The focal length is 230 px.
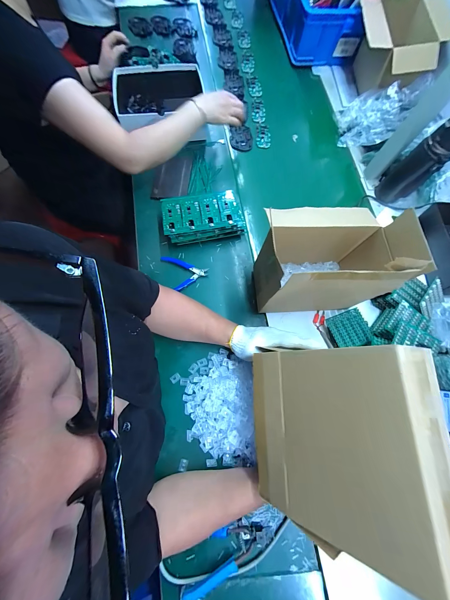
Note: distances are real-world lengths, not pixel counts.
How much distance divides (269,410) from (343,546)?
6.70 inches

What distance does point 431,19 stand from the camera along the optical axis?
72.2cm

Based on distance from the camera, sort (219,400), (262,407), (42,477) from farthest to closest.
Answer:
(219,400) → (262,407) → (42,477)

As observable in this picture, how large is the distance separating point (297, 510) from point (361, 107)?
3.284 ft

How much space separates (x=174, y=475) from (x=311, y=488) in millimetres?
267

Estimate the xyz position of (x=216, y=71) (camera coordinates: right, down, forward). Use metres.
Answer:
(-0.031, -0.796, 0.785)

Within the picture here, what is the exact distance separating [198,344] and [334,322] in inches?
12.71

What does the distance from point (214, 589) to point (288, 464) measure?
0.295 m

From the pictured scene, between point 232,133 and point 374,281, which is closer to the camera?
point 374,281

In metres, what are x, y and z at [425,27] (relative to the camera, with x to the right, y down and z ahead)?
(0.657, -0.894, 0.740)

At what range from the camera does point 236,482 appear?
405mm

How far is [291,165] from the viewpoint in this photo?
779 millimetres

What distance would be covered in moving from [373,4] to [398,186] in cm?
60.6

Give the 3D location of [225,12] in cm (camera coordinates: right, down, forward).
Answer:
(0.2, -106.8, 83.7)

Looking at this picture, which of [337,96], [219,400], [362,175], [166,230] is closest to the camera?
[219,400]

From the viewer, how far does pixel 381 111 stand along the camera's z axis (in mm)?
672

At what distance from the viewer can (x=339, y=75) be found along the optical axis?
82.2cm

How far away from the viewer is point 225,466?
18.00 inches

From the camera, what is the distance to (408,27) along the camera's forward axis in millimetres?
745

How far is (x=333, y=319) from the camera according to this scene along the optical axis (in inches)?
20.90

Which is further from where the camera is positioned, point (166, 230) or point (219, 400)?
point (166, 230)

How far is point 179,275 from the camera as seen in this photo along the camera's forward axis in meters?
0.569

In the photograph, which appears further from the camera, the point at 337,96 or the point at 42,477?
the point at 337,96
